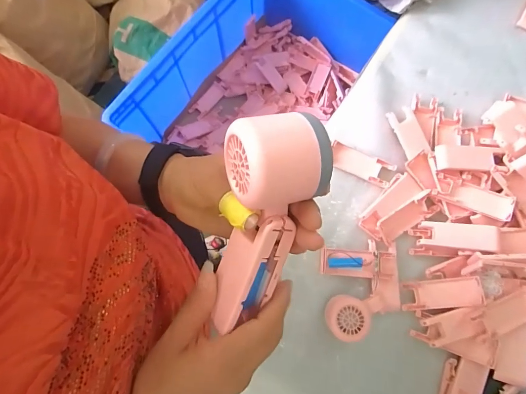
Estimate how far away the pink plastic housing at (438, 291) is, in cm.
47.9
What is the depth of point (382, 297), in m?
0.452
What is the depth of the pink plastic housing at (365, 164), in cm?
53.4
